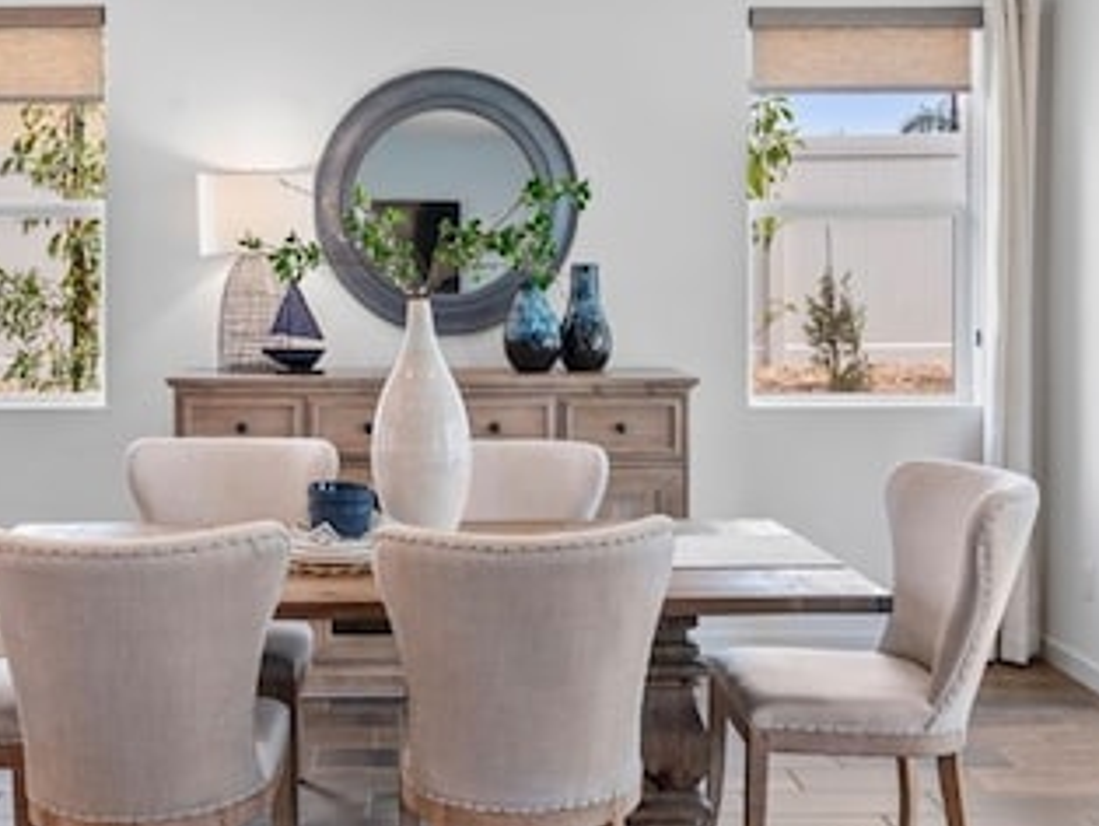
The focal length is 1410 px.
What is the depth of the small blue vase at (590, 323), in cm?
476.2
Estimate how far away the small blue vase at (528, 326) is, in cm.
471.9
